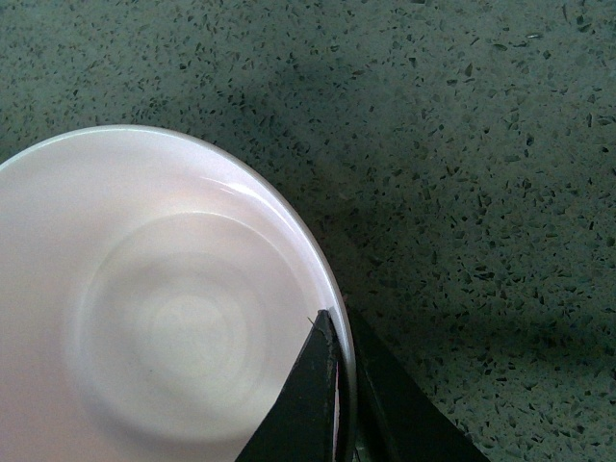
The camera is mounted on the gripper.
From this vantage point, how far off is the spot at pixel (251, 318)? 12.6 centimetres.
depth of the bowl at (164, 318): 13.4 centimetres.
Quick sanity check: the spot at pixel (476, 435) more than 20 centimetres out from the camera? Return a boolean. False
